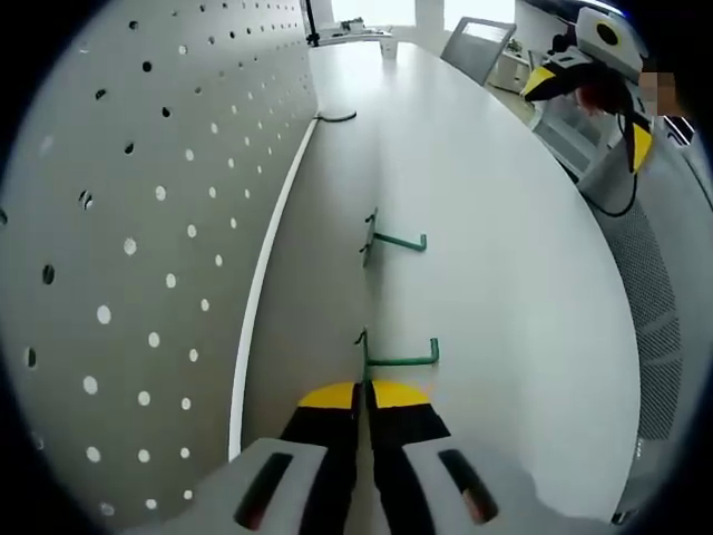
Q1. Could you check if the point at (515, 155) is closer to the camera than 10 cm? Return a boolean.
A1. false

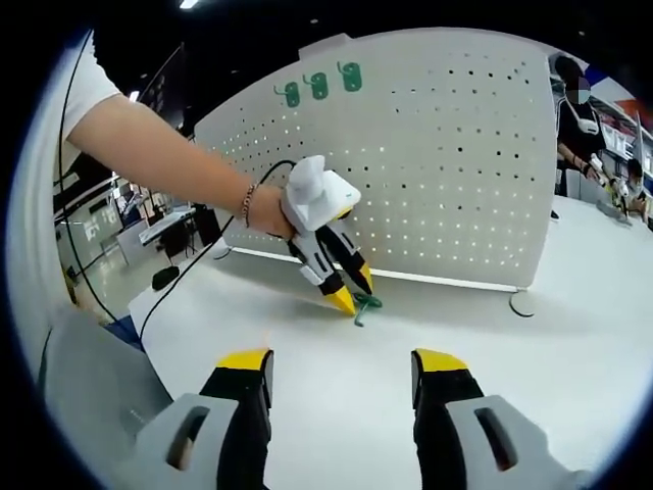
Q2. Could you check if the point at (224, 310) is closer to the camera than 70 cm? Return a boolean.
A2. true

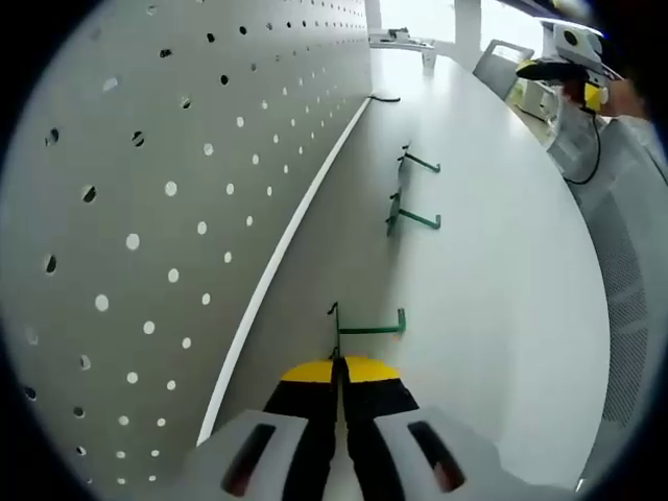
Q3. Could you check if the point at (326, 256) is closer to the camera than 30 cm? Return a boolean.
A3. true

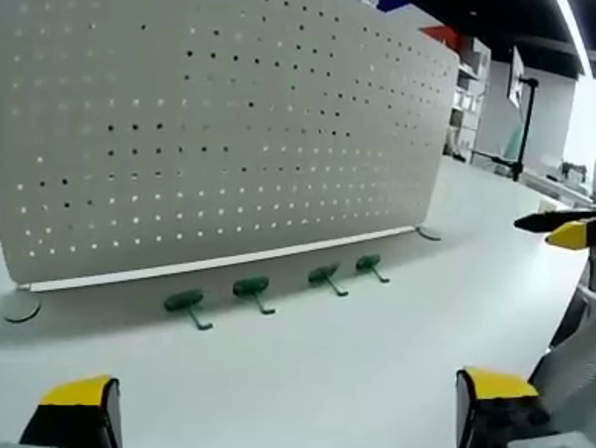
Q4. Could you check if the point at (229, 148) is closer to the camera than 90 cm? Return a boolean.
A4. true

